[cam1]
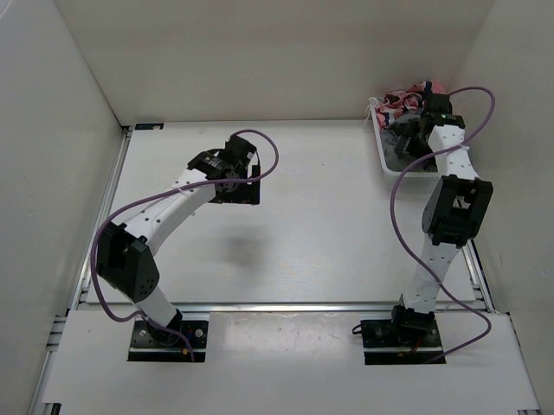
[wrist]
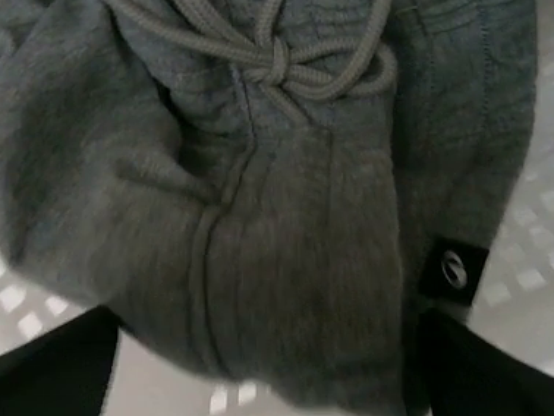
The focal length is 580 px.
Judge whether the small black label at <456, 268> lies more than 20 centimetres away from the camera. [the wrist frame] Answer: Nope
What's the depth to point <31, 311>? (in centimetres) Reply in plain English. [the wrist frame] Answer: The depth is 18 centimetres.
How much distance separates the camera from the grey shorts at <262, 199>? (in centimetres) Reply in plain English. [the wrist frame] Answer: Somewhere near 15 centimetres.
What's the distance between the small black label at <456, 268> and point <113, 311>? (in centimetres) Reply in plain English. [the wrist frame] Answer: The distance is about 9 centimetres.
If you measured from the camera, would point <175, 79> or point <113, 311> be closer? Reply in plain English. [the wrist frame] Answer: Closer: point <113, 311>
